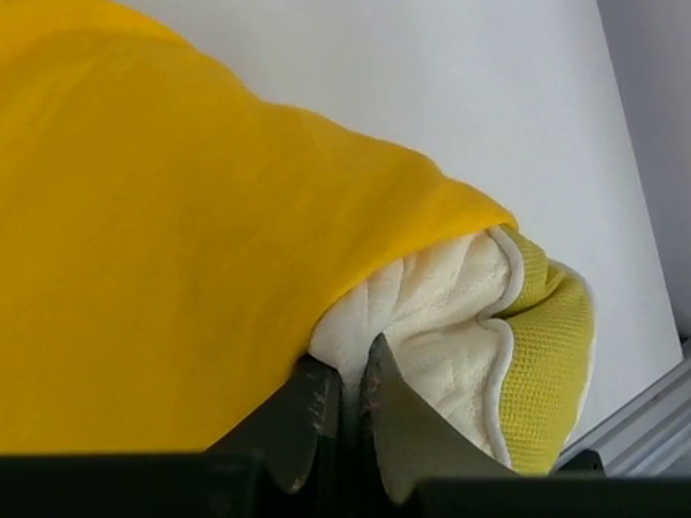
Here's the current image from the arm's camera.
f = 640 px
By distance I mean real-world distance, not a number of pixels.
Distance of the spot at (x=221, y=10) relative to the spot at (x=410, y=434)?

0.404 m

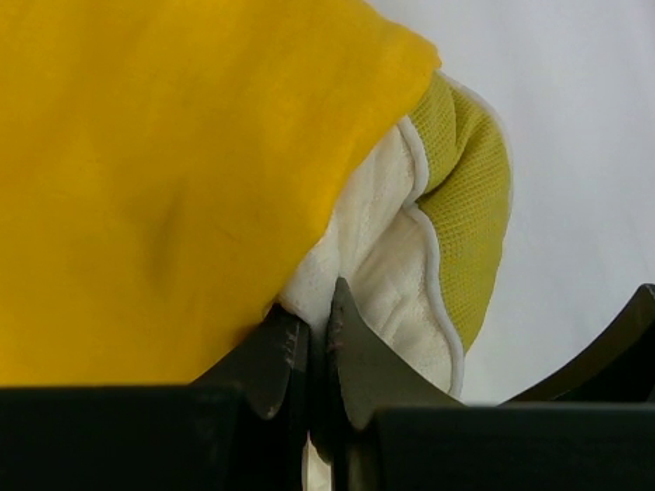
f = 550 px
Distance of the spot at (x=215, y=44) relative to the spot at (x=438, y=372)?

0.122 m

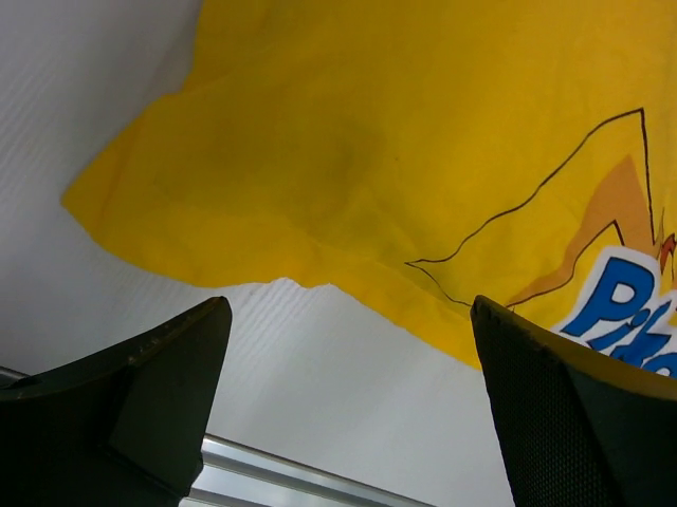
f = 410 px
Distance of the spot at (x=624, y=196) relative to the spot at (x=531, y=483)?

0.216 m

